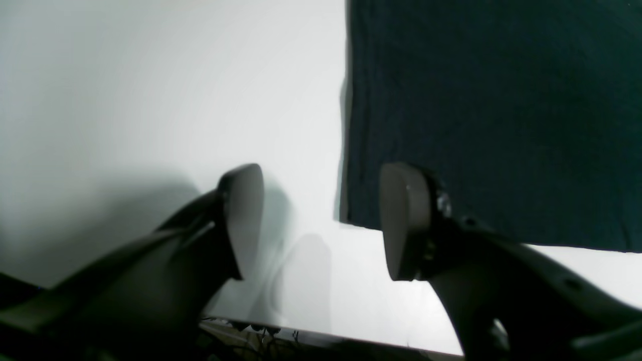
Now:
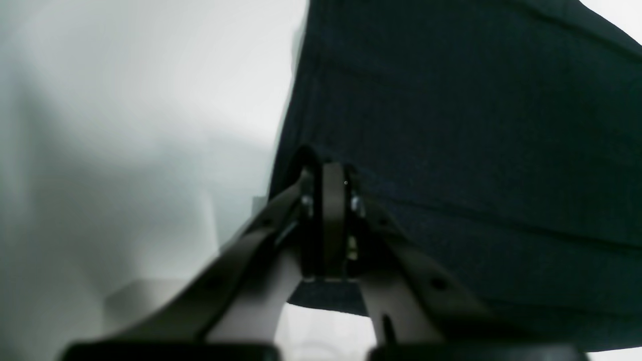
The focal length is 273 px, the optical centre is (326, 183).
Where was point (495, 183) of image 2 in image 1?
[489, 28]
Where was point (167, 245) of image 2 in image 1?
[221, 27]
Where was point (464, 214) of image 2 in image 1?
[467, 42]
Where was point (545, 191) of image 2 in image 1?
[528, 40]
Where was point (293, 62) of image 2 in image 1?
out of view
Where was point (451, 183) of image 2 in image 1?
[455, 22]
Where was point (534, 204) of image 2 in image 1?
[521, 46]
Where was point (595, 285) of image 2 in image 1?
[576, 105]
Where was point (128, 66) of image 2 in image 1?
out of view
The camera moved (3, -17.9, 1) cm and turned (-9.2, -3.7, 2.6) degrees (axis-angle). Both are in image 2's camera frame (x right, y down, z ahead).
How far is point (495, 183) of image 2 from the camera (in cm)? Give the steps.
In image 1: (489, 28)
Lens distortion: small
Without the rotation = (489, 28) rotated by (9.2, 3.7, -2.6) degrees = (526, -55)
Disparity in y = -55 - 183 = -238 px
Pixels from centre = -55 - 183 = -238 px
Depth = (focal length · move down - pixels from centre · move ahead) / disparity = (273 · (-17.9) - (-238) · 1) / (-238) = (-4886.7 - (-238)) / (-238) = -4648.7 / (-238) = 19.5 cm
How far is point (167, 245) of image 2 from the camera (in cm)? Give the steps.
In image 1: (221, 27)
Lens distortion: small
Without the rotation = (221, 27) rotated by (9.2, 3.7, -2.6) degrees = (222, -27)
Disparity in y = -27 - 245 = -272 px
Pixels from centre = -27 - 183 = -210 px
Depth = (focal length · move down - pixels from centre · move ahead) / disparity = (273 · (-17.9) - (-210) · 1) / (-272) = (-4886.7 - (-210)) / (-272) = -4676.7 / (-272) = 17.2 cm
